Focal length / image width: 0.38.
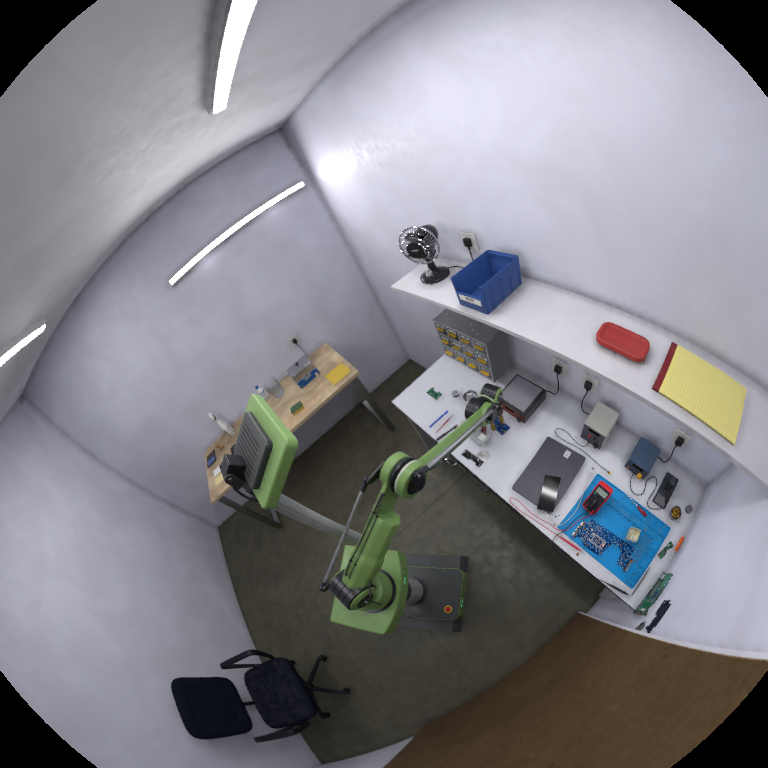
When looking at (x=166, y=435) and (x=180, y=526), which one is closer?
(x=166, y=435)

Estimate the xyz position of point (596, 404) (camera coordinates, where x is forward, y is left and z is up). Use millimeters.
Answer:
(1032, -937, -90)

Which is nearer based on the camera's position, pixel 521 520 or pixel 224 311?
pixel 521 520

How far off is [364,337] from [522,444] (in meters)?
1.784

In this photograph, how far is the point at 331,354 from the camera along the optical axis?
2.263m

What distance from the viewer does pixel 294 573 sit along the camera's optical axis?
6.493 feet

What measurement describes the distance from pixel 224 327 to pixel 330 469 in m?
1.543

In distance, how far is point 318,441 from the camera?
112.13 inches

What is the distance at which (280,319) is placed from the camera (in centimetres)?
212.4

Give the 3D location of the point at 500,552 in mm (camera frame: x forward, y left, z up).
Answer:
(1538, -751, -1086)

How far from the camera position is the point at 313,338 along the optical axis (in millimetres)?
2359

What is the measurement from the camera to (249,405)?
0.701m

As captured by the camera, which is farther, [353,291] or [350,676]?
[353,291]

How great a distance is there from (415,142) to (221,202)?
4.580 feet

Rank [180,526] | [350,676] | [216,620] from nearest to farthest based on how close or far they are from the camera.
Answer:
[350,676] → [216,620] → [180,526]

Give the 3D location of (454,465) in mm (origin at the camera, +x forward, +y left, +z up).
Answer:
(2010, -515, -595)

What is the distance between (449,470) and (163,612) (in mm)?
2481

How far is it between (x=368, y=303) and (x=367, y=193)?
3.800 feet

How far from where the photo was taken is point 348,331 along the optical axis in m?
2.514

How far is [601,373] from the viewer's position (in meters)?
0.625

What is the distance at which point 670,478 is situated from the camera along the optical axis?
748 mm

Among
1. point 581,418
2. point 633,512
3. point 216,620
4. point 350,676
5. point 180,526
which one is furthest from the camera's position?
point 180,526

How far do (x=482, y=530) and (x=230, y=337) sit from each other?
227.5cm
